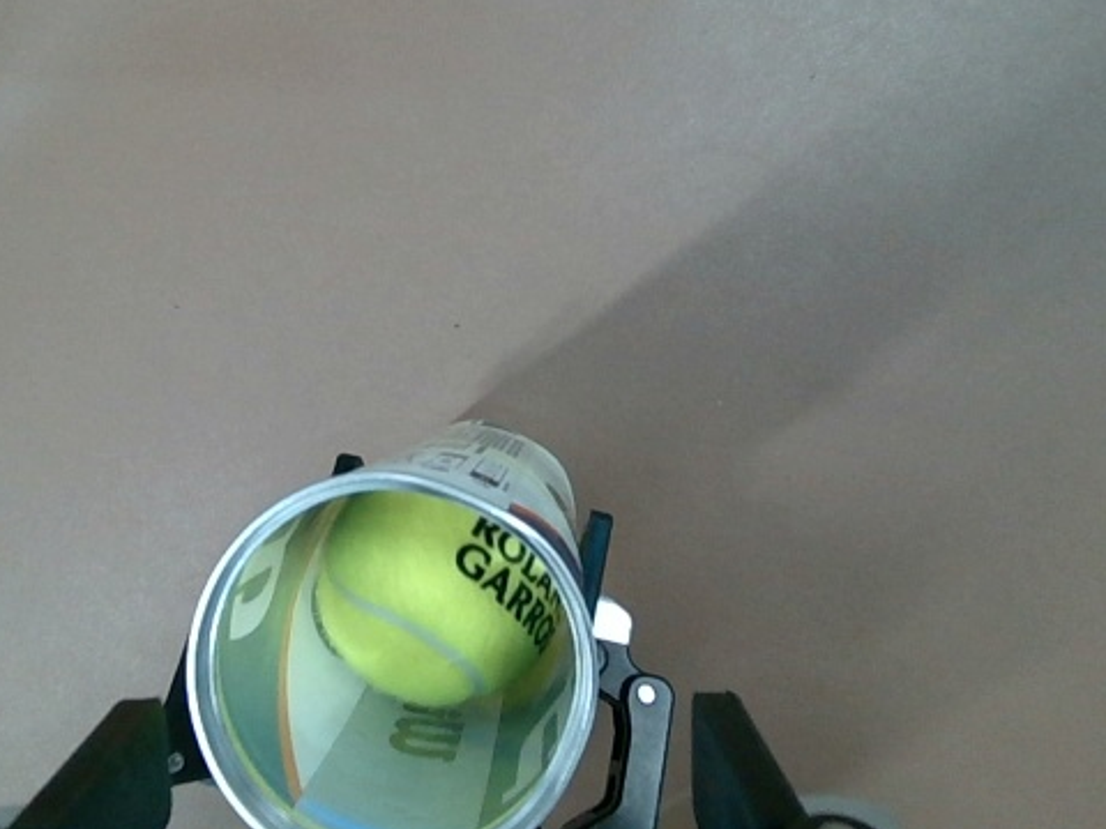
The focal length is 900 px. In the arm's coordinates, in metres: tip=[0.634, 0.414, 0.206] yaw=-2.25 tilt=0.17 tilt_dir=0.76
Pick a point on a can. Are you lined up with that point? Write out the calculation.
Can: pixel (379, 791)
Where the gripper would land: (448, 672)
Error right in the image ≈ -0.011 m
Error up in the image ≈ -0.019 m
Image right, in the arm's axes = (cos(yaw), sin(yaw)) = (cos(-2.25), sin(-2.25)) = (-0.628, -0.778)
Image up, in the arm's axes = (-sin(yaw), cos(yaw)) = (0.778, -0.628)
Move = error right × image right + error up × image up = -0.011 × (-0.628, -0.778) + (-0.019) × (0.778, -0.628) = (-0.008, 0.020) m
New position = tip + move = (0.634, 0.414) + (-0.008, 0.020) = (0.626, 0.434) m
Length of the move = √((-0.008)² + 0.020²) = 0.022 m
Lined up (within 0.02 m)? 0.022 ≥ 0.02, so no
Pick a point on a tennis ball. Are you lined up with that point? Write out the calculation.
Tennis ball: pixel (434, 602)
Where the gripper would land: (448, 672)
Error right in the image ≈ -0.002 m
Error up in the image ≈ 0.015 m
Image right, in the arm's axes = (cos(yaw), sin(yaw)) = (cos(-2.25), sin(-2.25)) = (-0.628, -0.778)
Image up, in the arm's axes = (-sin(yaw), cos(yaw)) = (0.778, -0.628)
Move = error right × image right + error up × image up = -0.002 × (-0.628, -0.778) + 0.015 × (0.778, -0.628) = (0.013, -0.008) m
New position = tip + move = (0.634, 0.414) + (0.013, -0.008) = (0.647, 0.406) m
Length of the move = √(0.013² + (-0.008)²) = 0.015 m
Lined up (within 0.02 m)? 0.015 < 0.02, so yes
